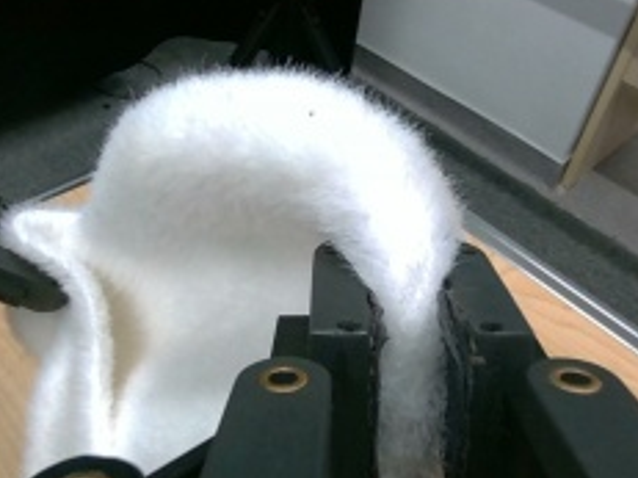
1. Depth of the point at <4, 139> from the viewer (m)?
1.52 m
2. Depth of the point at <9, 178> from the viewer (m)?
1.43 m
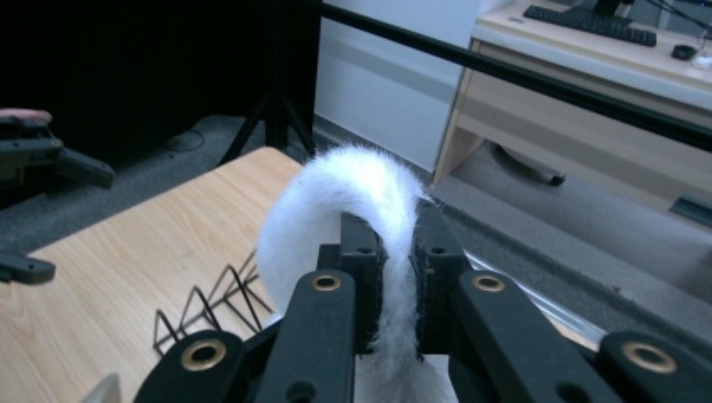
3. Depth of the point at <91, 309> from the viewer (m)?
0.46 m
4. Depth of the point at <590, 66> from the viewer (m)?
1.09 m
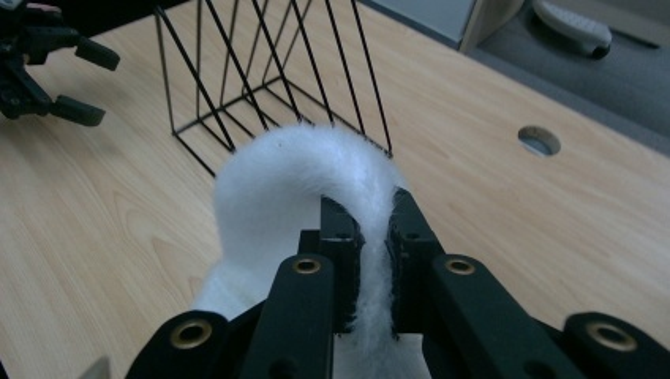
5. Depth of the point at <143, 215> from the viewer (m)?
0.33 m
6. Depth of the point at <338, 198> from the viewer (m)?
0.10 m
